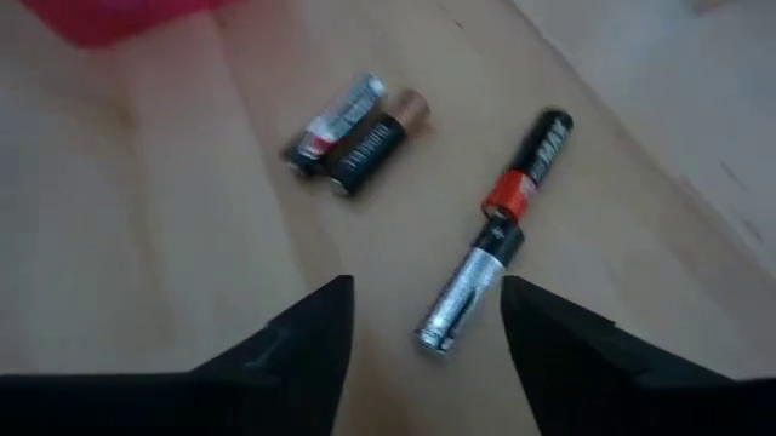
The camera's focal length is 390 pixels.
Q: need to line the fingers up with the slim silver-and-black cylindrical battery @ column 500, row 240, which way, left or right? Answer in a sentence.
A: The side of the gripper that the slim silver-and-black cylindrical battery @ column 500, row 240 is on is the right.
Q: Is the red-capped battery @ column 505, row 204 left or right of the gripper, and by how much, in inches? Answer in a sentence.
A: The side-to-side move that centers the gripper on the red-capped battery @ column 505, row 204 is 1.1 inches to the right.
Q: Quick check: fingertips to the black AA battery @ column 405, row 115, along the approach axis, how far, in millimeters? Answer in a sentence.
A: Ignoring sideways offset, the black AA battery @ column 405, row 115 is ahead of the fingertips along the gripper's pointing direction by 62 millimeters.
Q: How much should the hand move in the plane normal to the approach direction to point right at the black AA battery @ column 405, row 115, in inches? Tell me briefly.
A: Shift 0.2 inches to the left and 1.6 inches up.
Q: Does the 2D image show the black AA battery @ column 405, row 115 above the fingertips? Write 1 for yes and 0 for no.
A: 1.
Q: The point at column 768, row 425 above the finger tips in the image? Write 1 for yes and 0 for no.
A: 0.
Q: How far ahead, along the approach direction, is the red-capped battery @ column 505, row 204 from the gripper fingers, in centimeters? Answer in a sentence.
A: The forward offset of the red-capped battery @ column 505, row 204 from the gripper's fingertips along the tool axis is 3.0 centimeters.
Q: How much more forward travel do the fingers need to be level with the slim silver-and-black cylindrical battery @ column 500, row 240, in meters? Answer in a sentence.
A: Projected onto the approach axis, the distance from the fingertips to the slim silver-and-black cylindrical battery @ column 500, row 240 comes to 0.022 meters.
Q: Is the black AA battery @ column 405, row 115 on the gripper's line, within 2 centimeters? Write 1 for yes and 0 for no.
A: 0
